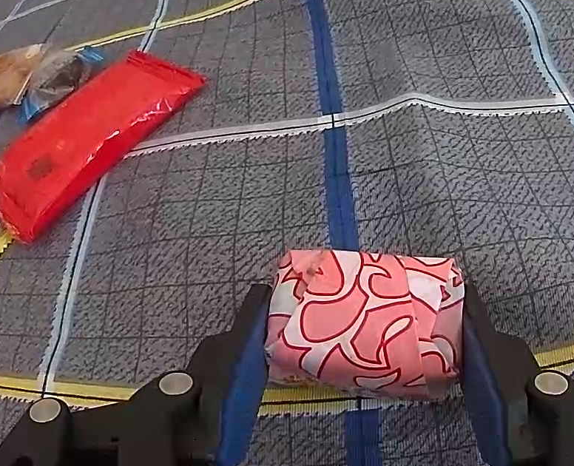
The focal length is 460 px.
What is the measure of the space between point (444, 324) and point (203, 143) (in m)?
0.13

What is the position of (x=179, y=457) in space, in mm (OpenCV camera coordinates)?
(-20, 39, 70)

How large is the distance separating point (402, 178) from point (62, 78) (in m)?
0.19

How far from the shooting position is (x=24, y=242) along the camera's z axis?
17.6cm

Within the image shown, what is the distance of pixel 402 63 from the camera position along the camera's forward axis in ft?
0.62

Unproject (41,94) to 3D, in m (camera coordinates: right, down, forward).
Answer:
(-0.138, -0.070, 0.216)

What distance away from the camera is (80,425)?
7.9cm

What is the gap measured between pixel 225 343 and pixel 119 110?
0.14m

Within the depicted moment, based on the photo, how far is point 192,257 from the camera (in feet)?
0.51

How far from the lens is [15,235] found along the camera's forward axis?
0.17m

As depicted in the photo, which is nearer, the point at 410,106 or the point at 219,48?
the point at 410,106

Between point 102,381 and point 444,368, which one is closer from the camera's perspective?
point 444,368

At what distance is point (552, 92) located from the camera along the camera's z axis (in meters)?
0.17

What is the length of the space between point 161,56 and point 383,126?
13.9 centimetres

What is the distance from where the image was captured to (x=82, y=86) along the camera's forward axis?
0.21 meters

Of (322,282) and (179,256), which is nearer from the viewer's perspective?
(322,282)

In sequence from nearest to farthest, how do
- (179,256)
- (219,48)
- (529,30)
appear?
(179,256) → (529,30) → (219,48)

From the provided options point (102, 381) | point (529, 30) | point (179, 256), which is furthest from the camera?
point (529, 30)

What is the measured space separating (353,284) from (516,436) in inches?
2.12

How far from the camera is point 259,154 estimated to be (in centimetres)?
17.6

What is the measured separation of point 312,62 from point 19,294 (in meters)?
0.17

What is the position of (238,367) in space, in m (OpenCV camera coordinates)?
(-0.010, 0.028, 0.091)

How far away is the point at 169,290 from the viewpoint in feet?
0.49
